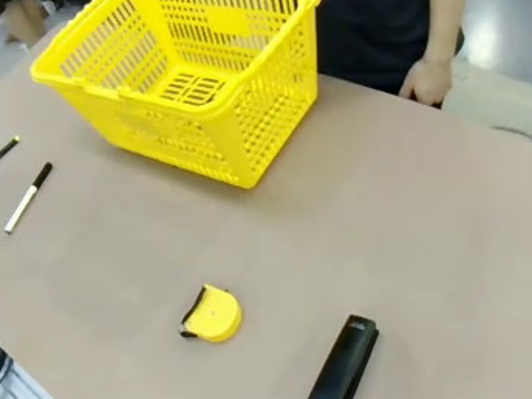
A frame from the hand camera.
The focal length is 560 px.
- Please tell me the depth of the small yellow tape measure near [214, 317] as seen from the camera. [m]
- About 0.623 metres
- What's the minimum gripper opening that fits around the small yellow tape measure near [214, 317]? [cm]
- About 5.9 centimetres
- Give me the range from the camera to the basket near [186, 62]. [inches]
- About 35.0 inches
